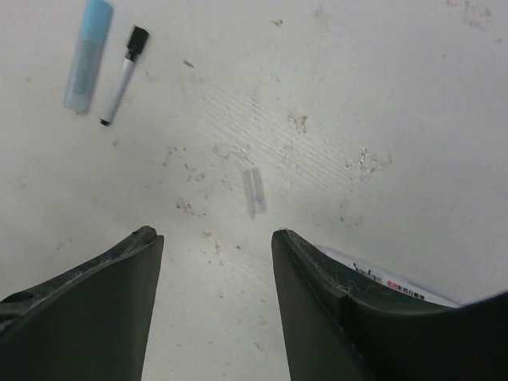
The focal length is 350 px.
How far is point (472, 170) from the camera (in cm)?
27.5
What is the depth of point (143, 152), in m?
0.351
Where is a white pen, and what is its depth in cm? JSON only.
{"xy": [139, 35], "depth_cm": 34.3}
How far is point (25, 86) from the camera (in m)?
0.391
